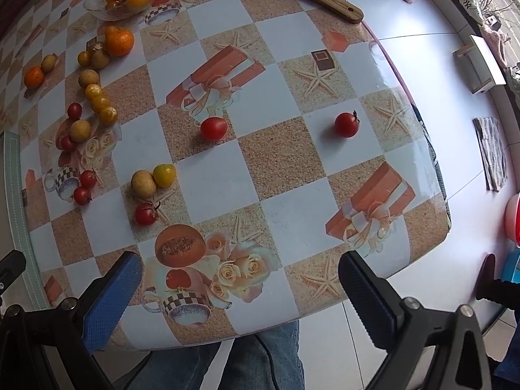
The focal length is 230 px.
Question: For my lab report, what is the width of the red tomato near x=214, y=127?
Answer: ~2.4 cm.

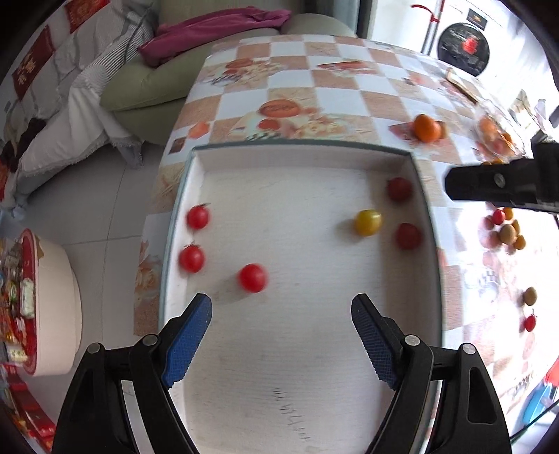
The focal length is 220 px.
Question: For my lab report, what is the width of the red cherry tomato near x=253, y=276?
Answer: ~2.2 cm.

